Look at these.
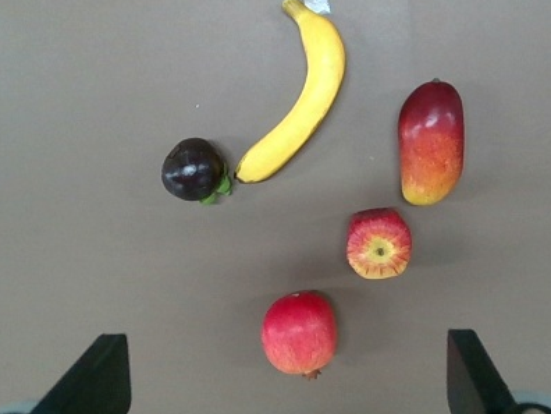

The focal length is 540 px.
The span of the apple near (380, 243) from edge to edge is 2.4 inches.
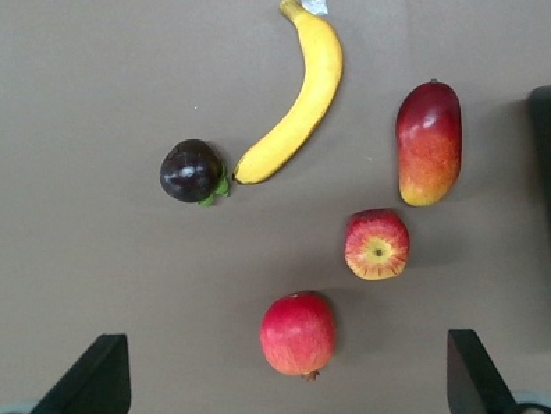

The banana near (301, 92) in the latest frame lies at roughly 21.8 inches from the camera.
